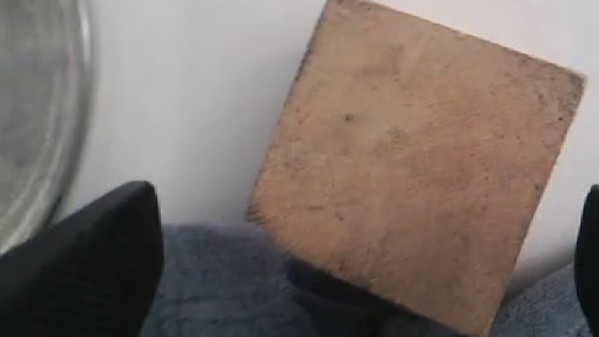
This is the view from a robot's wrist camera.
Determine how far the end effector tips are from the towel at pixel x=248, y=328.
about 6.7 centimetres
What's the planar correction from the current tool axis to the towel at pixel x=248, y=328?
3.2 centimetres left / 4.7 centimetres down
